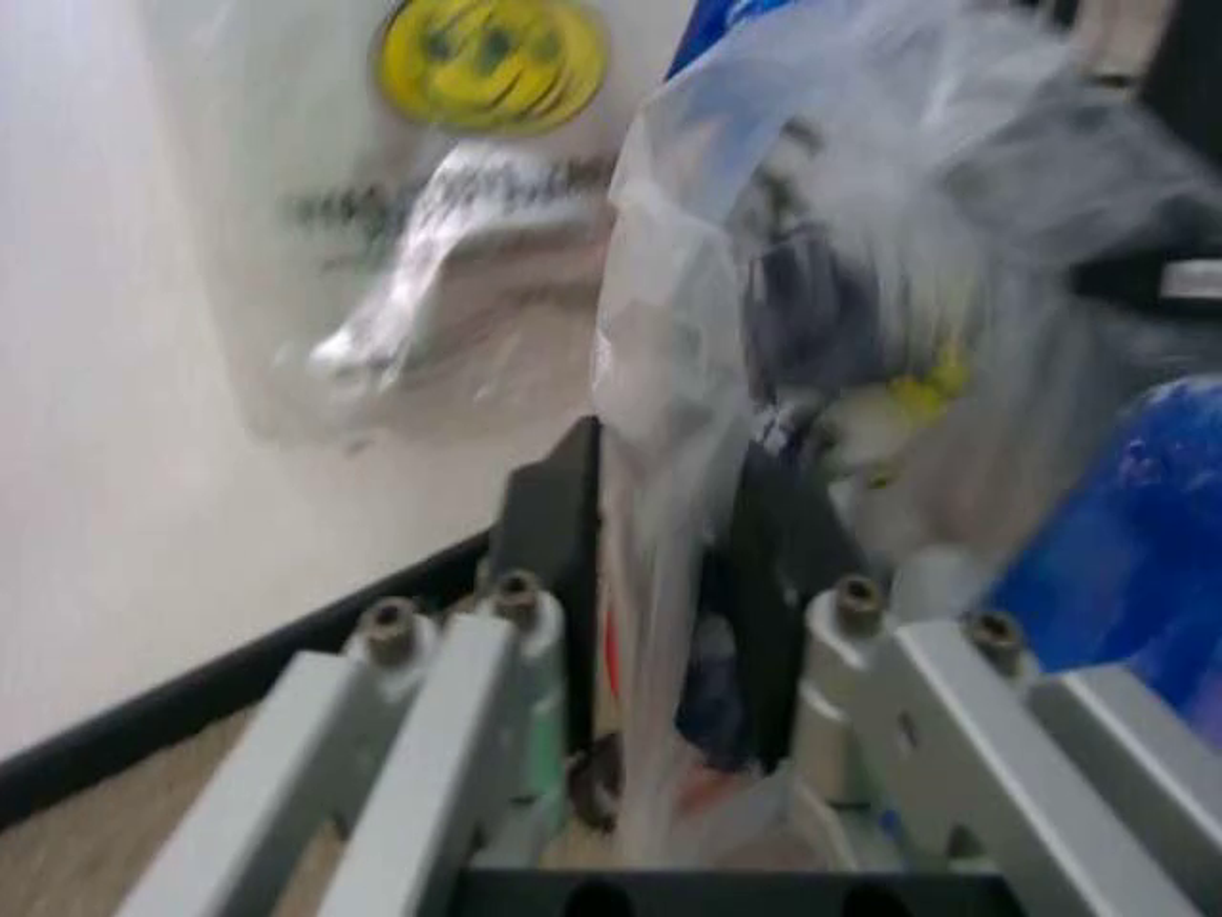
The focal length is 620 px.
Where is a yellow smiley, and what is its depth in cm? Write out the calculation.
Position in the image: (468, 65)
Endpoints: (377, 67), (604, 67)
Apparent size = 604 - 377 = 227 px
Actual size ≈ 13.0 cm
Depth = focal length × actual size / apparent size = 620 × 13.0 / 227 = 35.5 cm
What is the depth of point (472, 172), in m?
0.38
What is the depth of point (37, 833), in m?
0.48
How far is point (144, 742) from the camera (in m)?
0.50
